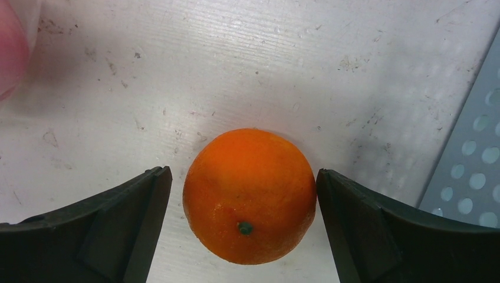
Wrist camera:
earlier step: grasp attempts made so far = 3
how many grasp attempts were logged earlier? 3 grasp attempts were logged earlier.
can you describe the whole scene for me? a round orange fruit with a small green stem spot sits between two black gripper fingers over a scuffed, whitish surface. there's a grey panel with rows of round marks along the right edge, and something pinkish-red pokes in at the top left corner.
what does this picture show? it's a close-up of an orange citrus fruit between two dark gripper fingers above a worn, pale surface.
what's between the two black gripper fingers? an orange citrus fruit
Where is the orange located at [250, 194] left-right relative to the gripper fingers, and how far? Right: 0.4 cm
